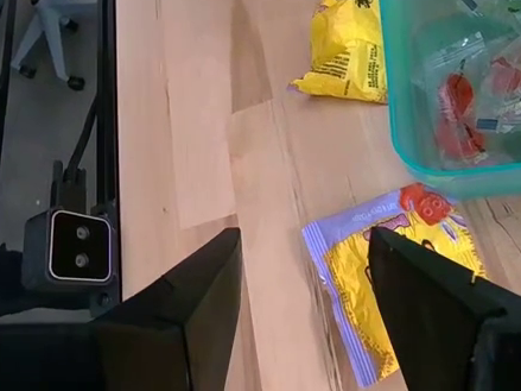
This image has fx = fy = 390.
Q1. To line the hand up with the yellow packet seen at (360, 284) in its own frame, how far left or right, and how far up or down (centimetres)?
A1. Right: 3 centimetres, down: 6 centimetres

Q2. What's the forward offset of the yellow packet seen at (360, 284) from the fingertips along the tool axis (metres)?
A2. 0.06 metres

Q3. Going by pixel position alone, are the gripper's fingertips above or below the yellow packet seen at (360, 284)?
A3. Above

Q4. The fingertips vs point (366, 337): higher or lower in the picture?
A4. Higher

